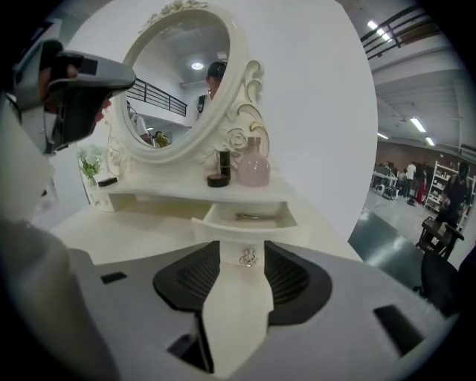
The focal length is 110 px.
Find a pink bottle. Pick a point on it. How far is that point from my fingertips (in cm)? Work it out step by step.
Where the fingertips would meet: pixel (232, 241), depth ≈ 10.7 cm
Pink bottle: pixel (253, 167), depth ≈ 23.2 cm
Forward = object depth − fingertip depth = 23.2 − 10.7 = 12.5 cm
Right of the fingertips ≈ 3.8 cm
Down from the fingertips ≈ -9.8 cm
Straight-line distance = √(forward² + right² + down²) = √(12.5² + 3.8² + (-9.8)²) = 16.3 cm
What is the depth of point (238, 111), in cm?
25.0
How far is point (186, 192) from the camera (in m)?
0.210
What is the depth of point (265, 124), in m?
0.264
